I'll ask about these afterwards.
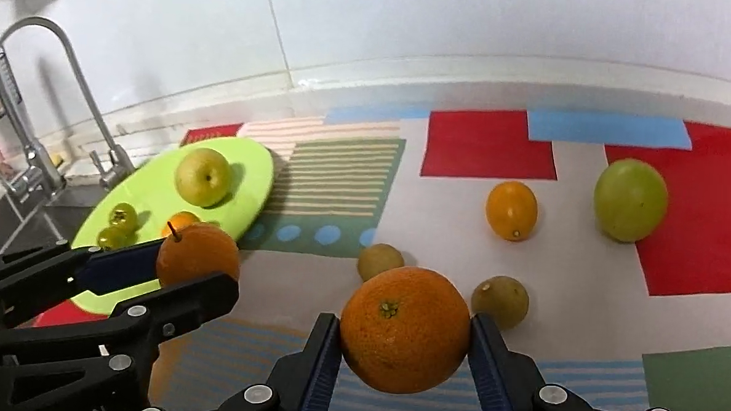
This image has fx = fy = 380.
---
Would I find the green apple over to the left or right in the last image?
Left
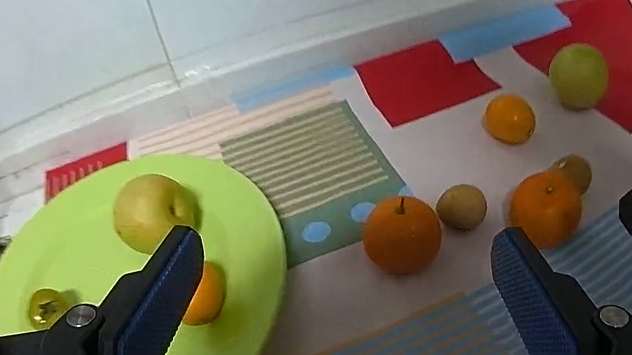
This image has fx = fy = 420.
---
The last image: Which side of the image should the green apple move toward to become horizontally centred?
Left
